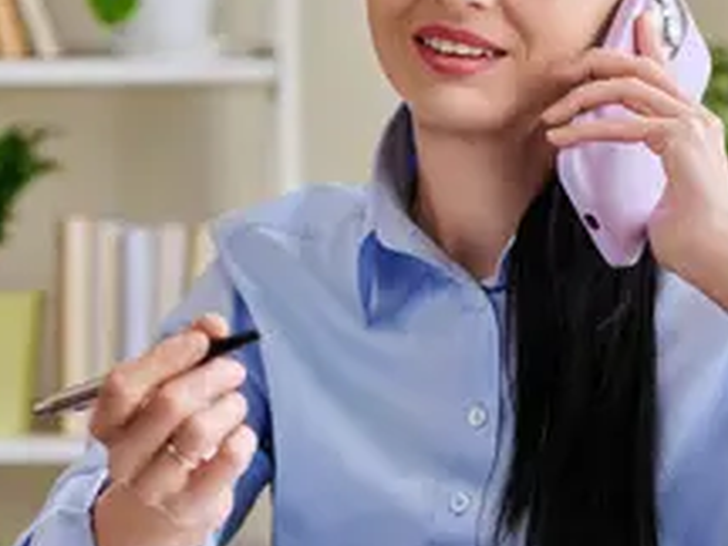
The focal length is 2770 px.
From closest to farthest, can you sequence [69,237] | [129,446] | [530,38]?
[129,446] → [530,38] → [69,237]

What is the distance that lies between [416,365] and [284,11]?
1.37 metres

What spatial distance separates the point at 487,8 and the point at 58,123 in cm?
169

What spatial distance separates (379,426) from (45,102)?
1.63 meters

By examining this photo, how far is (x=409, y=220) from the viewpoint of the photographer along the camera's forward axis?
1836mm

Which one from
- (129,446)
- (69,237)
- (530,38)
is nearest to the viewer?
(129,446)

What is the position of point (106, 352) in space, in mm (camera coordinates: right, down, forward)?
(-295, 91, 3163)

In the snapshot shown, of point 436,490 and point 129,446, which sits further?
point 436,490

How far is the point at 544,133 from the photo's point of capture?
1.81 metres

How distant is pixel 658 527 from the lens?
5.83 ft

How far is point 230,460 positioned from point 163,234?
174 centimetres

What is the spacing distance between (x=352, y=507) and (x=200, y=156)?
1.61 metres

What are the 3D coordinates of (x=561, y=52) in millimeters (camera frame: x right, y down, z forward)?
(125, -141, 1774)

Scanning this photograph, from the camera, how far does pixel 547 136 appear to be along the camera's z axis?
1731 millimetres

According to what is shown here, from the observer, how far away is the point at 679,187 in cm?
168

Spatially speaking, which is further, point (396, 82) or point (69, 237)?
point (69, 237)

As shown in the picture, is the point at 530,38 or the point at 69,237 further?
the point at 69,237

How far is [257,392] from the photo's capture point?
74.7 inches

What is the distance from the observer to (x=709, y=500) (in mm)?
1786

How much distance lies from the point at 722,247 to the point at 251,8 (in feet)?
5.99

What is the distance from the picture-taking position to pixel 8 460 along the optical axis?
3.08m

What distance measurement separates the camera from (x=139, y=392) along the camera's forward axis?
137cm

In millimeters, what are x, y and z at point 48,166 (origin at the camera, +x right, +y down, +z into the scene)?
(-360, -121, 3157)
